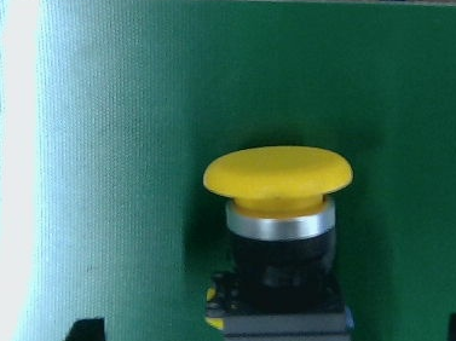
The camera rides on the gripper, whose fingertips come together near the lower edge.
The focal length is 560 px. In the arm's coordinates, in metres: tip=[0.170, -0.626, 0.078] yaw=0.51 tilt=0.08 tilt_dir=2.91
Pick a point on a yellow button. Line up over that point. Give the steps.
Yellow button: pixel (273, 181)
Spot straight below the gripper: (273, 329)
Error right in the image ≈ 0.001 m
Error up in the image ≈ 0.044 m
Image right, in the arm's axes = (cos(yaw), sin(yaw)) = (cos(0.51), sin(0.51)) = (0.873, 0.488)
Image up, in the arm's axes = (-sin(yaw), cos(yaw)) = (-0.488, 0.873)
Move = error right * image right + error up * image up = 0.001 * (0.873, 0.488) + 0.044 * (-0.488, 0.873) = (-0.021, 0.039) m
New position = tip + move = (0.170, -0.626) + (-0.021, 0.039) = (0.149, -0.587) m
Length of the move = sqrt((-0.021)^2 + 0.039^2) = 0.044 m
Lined up already (within 0.02 m)? 0.044 >= 0.02, so no
